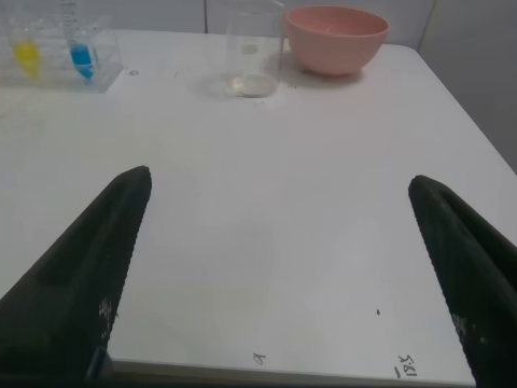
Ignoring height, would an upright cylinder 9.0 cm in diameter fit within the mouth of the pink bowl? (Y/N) Y
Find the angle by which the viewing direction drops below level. Roughly 42°
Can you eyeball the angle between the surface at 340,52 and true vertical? Roughly 19°
